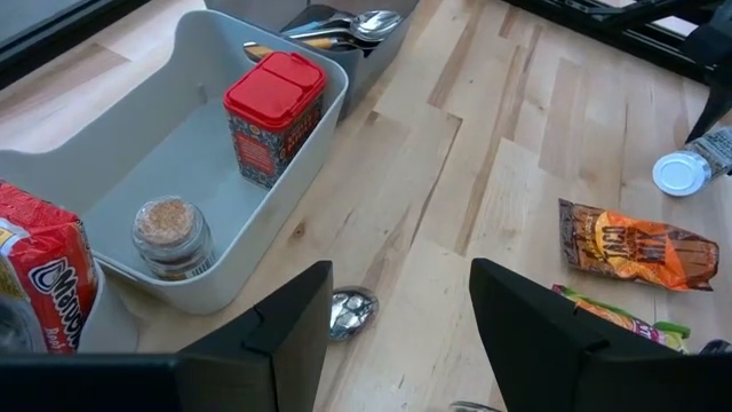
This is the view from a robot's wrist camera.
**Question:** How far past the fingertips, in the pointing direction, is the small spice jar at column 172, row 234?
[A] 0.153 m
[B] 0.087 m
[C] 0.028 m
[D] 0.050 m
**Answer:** B

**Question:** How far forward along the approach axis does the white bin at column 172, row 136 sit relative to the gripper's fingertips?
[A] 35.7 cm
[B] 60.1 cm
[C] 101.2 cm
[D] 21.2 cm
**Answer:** D

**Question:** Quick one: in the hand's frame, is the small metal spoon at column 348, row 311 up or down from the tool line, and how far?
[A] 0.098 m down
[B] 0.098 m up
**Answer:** A

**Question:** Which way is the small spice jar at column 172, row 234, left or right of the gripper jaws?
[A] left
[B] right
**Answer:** A

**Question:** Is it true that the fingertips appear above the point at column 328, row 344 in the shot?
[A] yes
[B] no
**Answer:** A

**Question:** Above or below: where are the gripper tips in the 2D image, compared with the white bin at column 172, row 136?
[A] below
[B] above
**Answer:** A

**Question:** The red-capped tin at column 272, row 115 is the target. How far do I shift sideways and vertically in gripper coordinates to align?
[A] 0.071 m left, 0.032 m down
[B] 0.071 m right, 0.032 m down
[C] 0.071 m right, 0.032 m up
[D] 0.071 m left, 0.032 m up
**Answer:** D

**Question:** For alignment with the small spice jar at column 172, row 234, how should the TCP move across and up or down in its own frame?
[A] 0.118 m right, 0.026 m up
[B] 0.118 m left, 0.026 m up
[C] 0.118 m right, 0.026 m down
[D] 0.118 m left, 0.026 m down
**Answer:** D

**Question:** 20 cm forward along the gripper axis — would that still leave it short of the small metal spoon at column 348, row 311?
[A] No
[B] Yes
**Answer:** A

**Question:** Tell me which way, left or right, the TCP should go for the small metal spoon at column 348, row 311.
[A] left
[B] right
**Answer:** A

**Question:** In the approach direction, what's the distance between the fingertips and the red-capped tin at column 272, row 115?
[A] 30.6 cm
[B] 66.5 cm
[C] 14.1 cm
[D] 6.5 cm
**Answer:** C

